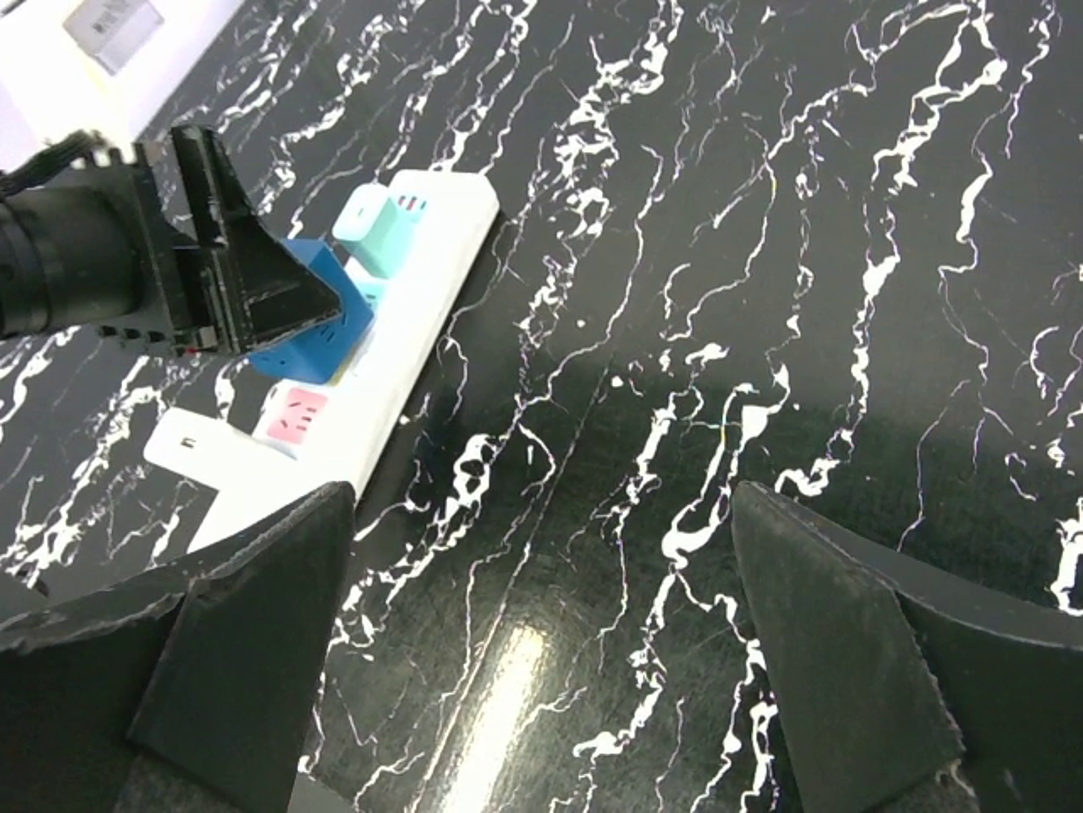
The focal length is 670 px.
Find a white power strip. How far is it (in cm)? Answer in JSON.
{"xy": [317, 436], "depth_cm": 39.6}
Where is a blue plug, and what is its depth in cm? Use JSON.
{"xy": [310, 356], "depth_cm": 37.3}
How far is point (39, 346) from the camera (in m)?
0.573
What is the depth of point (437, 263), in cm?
43.3
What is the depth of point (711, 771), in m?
0.286
